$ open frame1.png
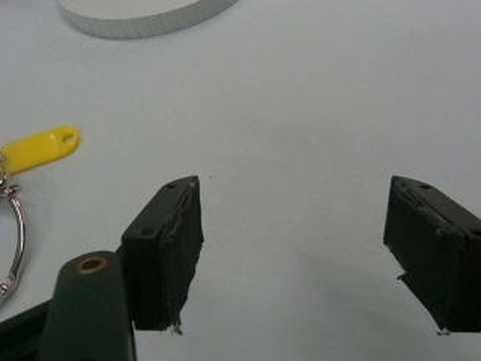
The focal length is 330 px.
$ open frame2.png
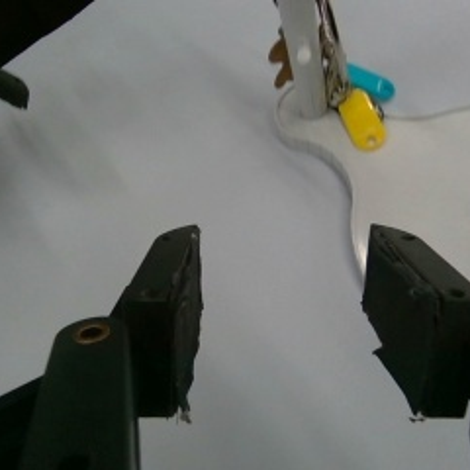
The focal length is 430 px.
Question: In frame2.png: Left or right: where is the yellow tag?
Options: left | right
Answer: right

